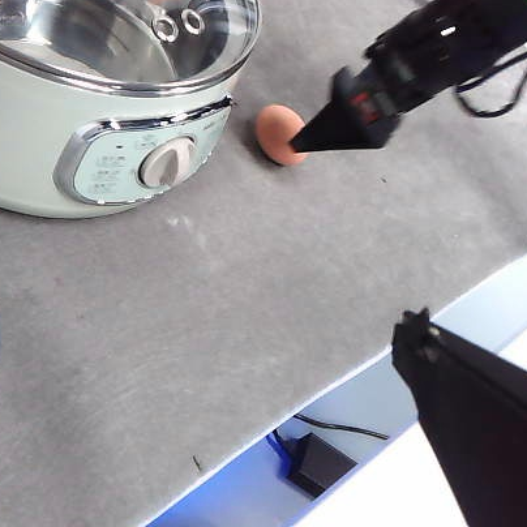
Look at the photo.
1. The knob at x=167, y=167 — how wide is it in reality?
3.7 centimetres
2. Can you tell how far the egg at x=281, y=123 is from the camera?
51.5 centimetres
3. Please report the distance between the lens and the knob at x=167, y=167.
35.5 centimetres
